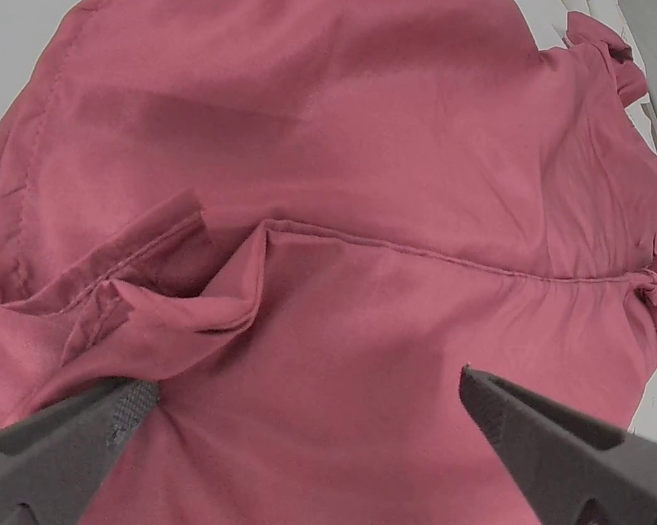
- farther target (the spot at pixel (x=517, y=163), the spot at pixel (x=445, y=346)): spot at pixel (x=517, y=163)
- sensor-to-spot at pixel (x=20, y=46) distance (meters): 0.06
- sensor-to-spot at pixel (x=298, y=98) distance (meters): 0.09
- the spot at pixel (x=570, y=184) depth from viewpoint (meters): 0.21
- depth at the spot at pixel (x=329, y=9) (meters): 0.09
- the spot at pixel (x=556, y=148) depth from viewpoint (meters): 0.17
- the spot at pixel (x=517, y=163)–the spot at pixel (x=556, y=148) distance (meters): 0.06
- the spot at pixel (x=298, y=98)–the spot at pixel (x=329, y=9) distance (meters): 0.03
